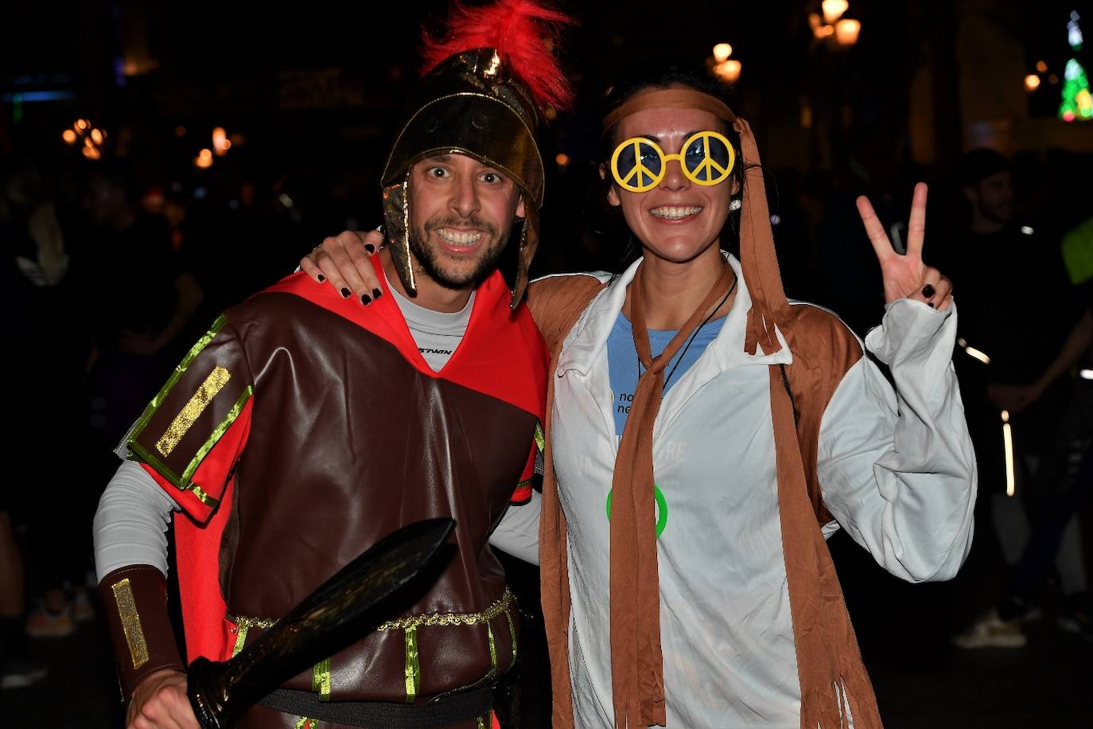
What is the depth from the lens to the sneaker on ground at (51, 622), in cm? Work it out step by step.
Opposite edges: (26, 624), (77, 624)
True span across the line of sight ≈ 29.0 cm
Span in pixels = 77 - 26 = 51 px
Focal length ≈ 1120 px
Depth = focal length × true span / span in pixels = 1120 × 29.0 / 51 = 636.9 cm
